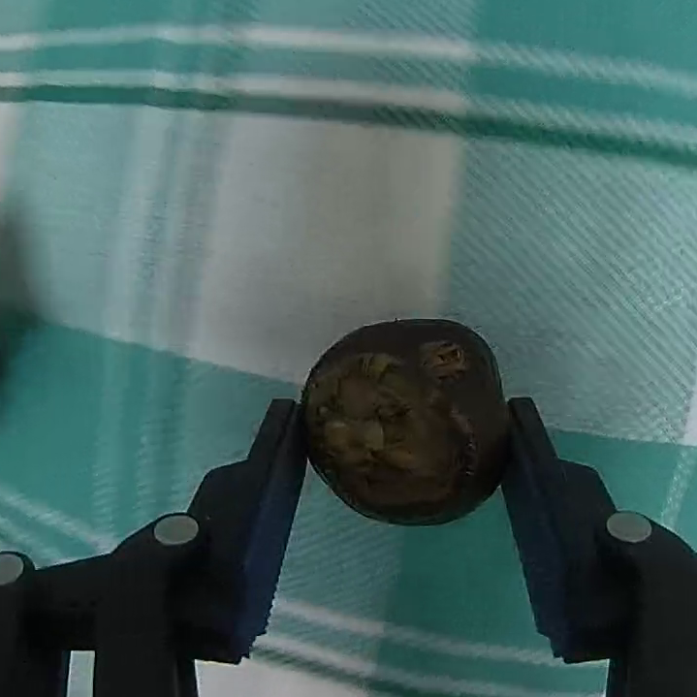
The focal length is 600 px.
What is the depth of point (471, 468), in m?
0.103
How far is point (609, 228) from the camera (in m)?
0.156
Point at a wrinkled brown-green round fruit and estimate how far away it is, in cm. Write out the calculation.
Position in the image: (401, 403)
Opposite edges: (305, 432), (507, 414)
Span in pixels = sqrt((507 - 305)**2 + (432 - 414)**2) = 203 px
True span ~ 3.8 cm
Distance from the camera = focal length * true span / span in pixels = 600 * 3.8 / 203 = 11.2 cm
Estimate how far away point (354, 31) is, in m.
0.171
